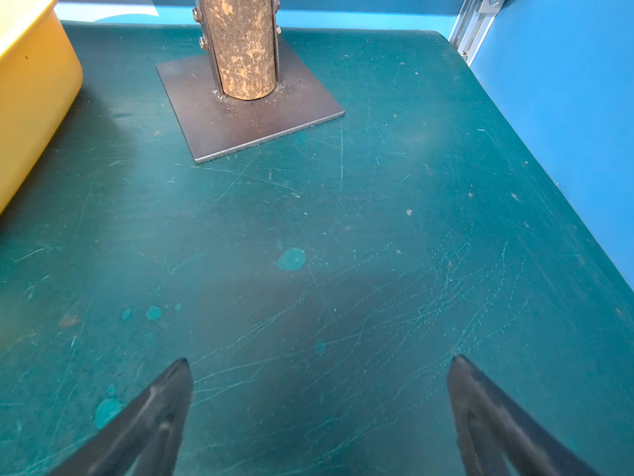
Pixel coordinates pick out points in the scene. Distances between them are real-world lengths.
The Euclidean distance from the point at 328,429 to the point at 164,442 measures 3.5 in.
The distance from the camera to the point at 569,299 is 7.9 in.
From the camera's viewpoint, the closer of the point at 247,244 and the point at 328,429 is the point at 328,429.
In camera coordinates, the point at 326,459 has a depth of 5.6 in.
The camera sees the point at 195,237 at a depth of 7.7 in.
